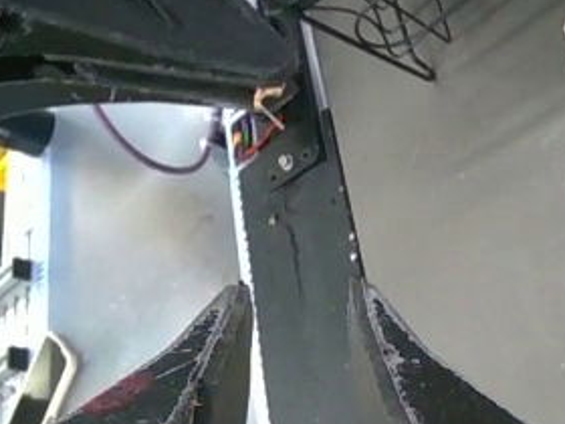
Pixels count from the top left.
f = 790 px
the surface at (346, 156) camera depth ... 65 cm
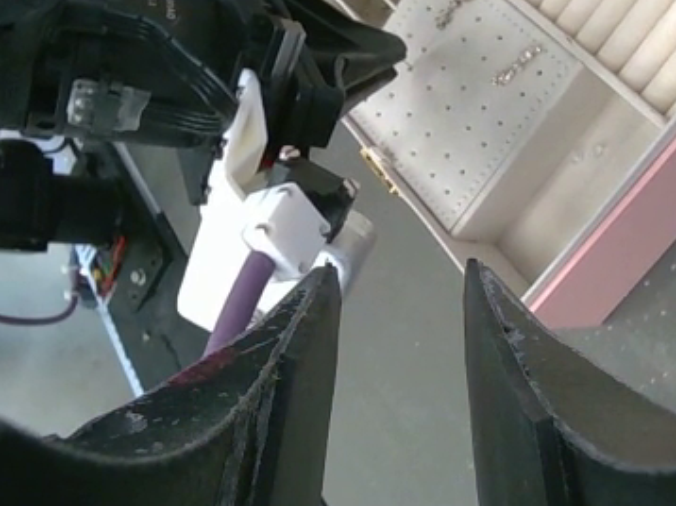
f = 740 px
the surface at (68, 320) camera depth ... 78 cm
